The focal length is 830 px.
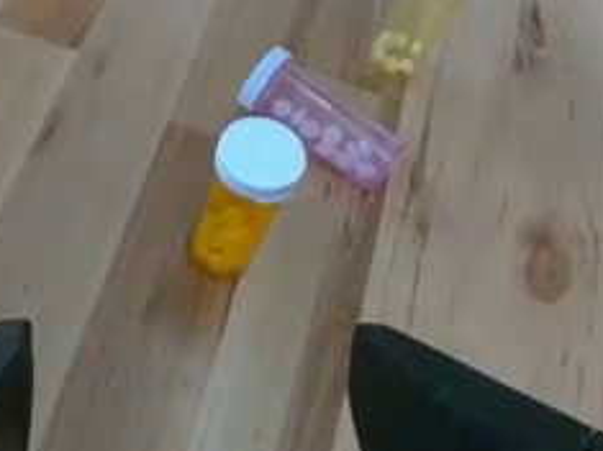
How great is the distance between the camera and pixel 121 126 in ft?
1.05

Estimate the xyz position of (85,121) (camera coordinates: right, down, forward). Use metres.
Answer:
(-0.084, -0.041, 0.315)

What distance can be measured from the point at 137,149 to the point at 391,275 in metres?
0.11

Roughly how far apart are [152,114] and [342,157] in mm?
76

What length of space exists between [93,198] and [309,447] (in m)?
0.12

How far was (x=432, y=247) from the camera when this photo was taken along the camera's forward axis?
1.087 ft

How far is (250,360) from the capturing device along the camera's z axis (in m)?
0.29

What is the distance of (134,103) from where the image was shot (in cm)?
32.6

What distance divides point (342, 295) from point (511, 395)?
22.0 centimetres

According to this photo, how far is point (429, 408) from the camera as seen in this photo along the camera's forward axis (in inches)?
3.48

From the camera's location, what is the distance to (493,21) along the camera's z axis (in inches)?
16.10

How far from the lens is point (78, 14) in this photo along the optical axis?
1.126ft

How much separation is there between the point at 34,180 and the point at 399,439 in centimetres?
23.1

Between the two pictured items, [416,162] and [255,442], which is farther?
[416,162]

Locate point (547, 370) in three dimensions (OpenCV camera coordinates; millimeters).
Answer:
(85, 51, 318)

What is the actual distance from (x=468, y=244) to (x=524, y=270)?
23 millimetres

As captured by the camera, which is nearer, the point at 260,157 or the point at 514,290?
the point at 260,157

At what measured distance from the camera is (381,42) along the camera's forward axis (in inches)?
14.87

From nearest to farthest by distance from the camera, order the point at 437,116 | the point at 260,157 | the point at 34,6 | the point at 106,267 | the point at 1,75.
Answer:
the point at 260,157, the point at 106,267, the point at 1,75, the point at 34,6, the point at 437,116

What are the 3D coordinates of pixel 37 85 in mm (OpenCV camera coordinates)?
(-105, -56, 317)

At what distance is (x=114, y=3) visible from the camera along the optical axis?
351 mm

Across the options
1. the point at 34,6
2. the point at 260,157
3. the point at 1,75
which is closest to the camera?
the point at 260,157
